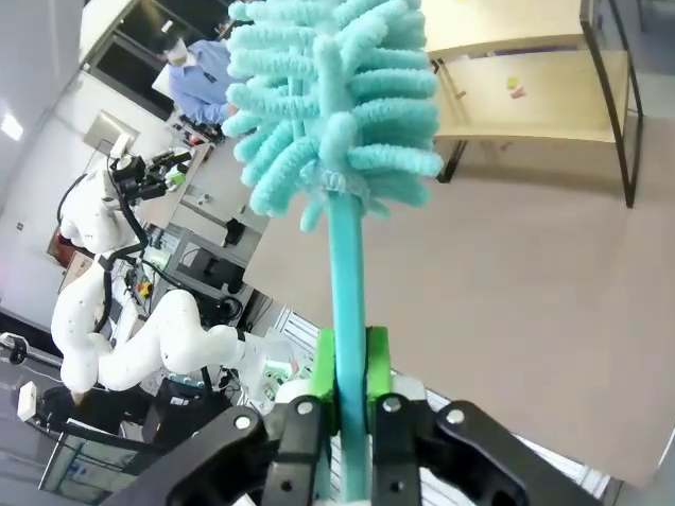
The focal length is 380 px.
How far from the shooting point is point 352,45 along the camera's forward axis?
3.93 inches

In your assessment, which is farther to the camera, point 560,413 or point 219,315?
point 219,315

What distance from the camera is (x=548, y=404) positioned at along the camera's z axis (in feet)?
1.560

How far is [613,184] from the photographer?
1.718 ft

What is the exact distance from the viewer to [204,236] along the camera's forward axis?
3.335 metres

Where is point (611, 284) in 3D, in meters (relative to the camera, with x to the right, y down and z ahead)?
(0.414, 0.046, 0.475)

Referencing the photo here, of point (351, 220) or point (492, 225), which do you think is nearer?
point (351, 220)

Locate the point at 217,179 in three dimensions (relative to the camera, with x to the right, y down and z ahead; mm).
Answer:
(-1384, -845, 4224)

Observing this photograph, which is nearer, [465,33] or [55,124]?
[465,33]

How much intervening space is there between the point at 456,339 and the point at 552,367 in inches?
7.09

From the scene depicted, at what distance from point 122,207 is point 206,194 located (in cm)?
161.5

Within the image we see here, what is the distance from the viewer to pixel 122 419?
2315 mm

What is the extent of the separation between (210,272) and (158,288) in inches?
27.44

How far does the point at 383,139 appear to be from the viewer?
0.111 m

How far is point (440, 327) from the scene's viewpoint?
666 mm

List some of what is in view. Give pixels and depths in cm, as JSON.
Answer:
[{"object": "teal duster", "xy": [333, 93], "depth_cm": 10.2}]

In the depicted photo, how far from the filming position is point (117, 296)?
8.874 ft

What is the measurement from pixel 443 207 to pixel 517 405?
0.427 m
